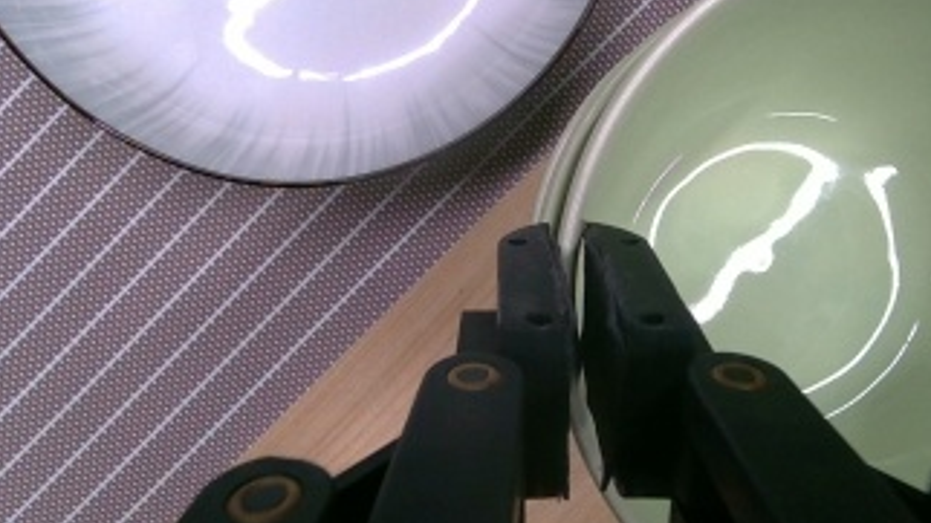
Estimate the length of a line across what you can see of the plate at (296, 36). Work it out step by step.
Physical span ≈ 14.3 cm
Edge pixels: (10, 39), (568, 39)
Span in pixels = 568 − 10 = 558 px
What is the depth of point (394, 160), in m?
0.169
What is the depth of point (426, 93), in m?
0.185
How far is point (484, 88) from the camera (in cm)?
17.8
